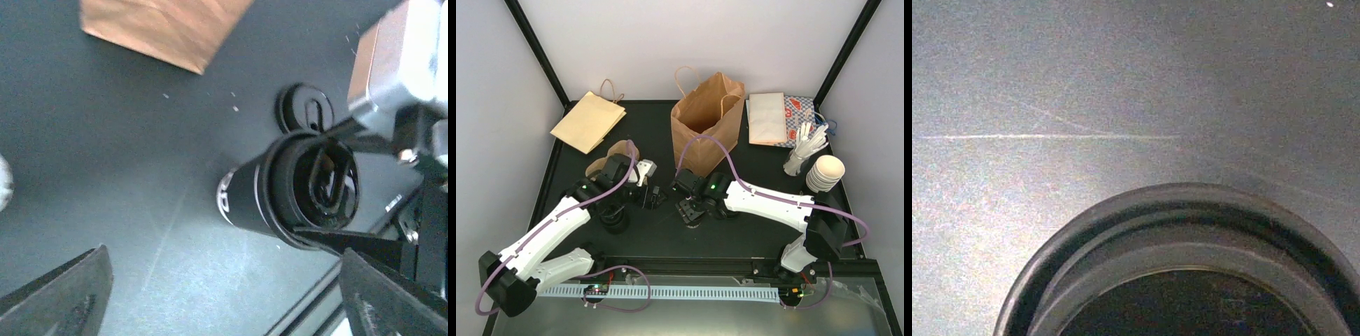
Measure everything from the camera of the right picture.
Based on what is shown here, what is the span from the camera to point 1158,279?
84 millimetres

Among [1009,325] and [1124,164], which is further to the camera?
[1124,164]

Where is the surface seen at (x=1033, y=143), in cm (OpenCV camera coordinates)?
(-4.6, -1.1, 21.0)

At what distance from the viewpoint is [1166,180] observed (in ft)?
0.669

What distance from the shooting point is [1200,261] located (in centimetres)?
8.2

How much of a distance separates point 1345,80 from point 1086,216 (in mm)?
149

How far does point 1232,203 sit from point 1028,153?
137 mm

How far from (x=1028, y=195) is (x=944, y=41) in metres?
0.078

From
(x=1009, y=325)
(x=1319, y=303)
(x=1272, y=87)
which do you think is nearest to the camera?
(x=1319, y=303)

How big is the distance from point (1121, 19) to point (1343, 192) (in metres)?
0.124

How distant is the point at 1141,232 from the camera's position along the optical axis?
0.306ft

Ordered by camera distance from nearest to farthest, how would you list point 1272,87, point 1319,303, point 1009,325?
1. point 1319,303
2. point 1009,325
3. point 1272,87

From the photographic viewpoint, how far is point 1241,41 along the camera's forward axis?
201 mm

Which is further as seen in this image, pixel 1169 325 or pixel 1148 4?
pixel 1148 4

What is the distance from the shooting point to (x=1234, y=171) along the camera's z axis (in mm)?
200

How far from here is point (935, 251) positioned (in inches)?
8.47

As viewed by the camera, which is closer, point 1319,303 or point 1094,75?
point 1319,303

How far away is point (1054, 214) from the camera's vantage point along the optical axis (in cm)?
20.9

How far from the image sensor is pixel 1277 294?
80mm

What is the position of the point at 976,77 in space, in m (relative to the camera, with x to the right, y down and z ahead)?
(-0.071, -0.040, 0.213)

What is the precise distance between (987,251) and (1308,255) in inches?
6.32

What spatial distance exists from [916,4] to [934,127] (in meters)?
0.055

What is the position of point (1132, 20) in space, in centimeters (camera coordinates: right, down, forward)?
(-0.1, -6.4, 20.6)
